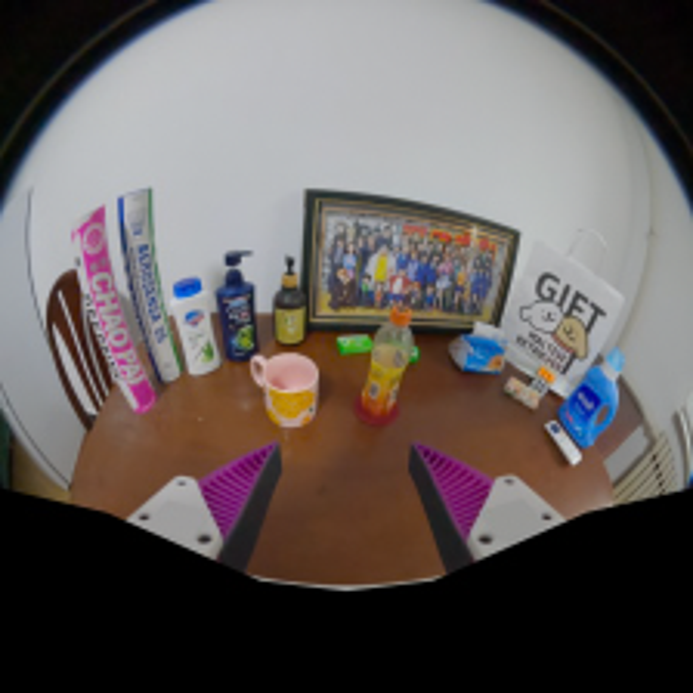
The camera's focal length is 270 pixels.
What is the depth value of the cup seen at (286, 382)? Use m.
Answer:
Approximately 0.50m.
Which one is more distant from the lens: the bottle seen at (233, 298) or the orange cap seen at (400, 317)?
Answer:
I'd go with the bottle.
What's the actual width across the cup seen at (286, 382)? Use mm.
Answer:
Probably around 83mm.
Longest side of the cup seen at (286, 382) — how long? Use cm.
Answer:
Approximately 12cm.
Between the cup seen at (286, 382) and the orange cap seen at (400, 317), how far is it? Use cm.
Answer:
About 25cm.
